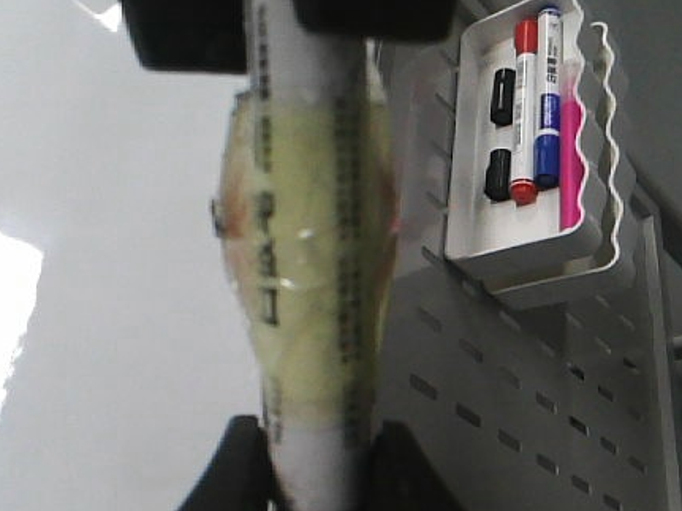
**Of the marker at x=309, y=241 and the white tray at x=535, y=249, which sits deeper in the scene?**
The white tray

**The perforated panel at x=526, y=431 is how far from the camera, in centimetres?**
48.0cm

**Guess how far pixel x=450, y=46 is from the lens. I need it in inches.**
21.7in

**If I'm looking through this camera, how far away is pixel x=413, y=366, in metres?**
0.410m

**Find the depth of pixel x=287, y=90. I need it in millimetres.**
86mm

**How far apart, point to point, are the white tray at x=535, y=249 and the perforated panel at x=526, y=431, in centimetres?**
11.9cm

